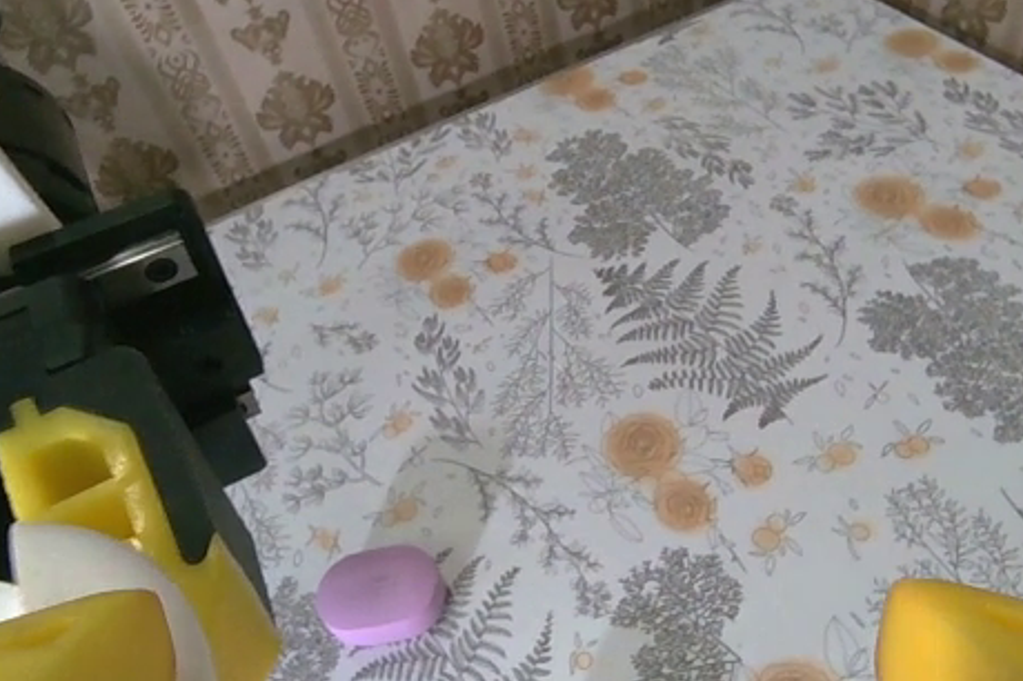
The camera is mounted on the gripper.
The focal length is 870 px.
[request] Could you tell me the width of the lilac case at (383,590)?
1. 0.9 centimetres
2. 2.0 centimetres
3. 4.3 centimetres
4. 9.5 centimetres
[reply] 3.
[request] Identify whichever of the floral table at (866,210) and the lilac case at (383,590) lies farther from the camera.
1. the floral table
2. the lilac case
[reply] 1.
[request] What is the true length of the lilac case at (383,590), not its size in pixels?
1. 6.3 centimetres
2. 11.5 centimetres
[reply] 1.
